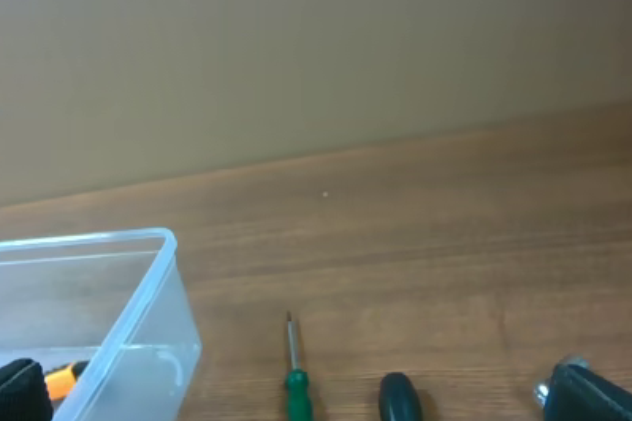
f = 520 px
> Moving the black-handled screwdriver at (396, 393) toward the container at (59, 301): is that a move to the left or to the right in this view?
left
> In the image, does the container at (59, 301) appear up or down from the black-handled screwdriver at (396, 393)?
up
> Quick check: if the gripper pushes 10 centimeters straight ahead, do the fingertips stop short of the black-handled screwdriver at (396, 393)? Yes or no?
yes
